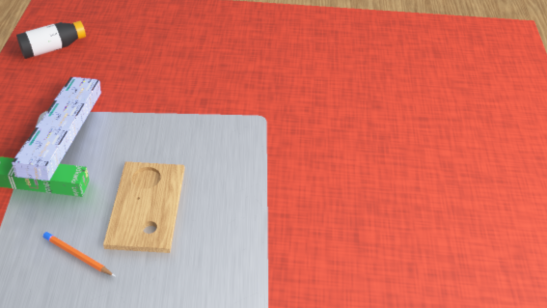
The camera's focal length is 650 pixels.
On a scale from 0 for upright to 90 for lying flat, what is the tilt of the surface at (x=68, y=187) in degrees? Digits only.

0

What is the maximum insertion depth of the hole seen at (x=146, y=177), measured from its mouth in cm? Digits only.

0.7

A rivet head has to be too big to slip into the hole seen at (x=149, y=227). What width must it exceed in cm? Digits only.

2.0

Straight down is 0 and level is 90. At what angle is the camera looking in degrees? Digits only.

43

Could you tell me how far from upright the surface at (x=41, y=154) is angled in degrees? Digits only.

81

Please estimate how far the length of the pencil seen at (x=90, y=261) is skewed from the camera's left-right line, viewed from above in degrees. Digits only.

30

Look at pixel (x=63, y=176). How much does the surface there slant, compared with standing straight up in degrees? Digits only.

89

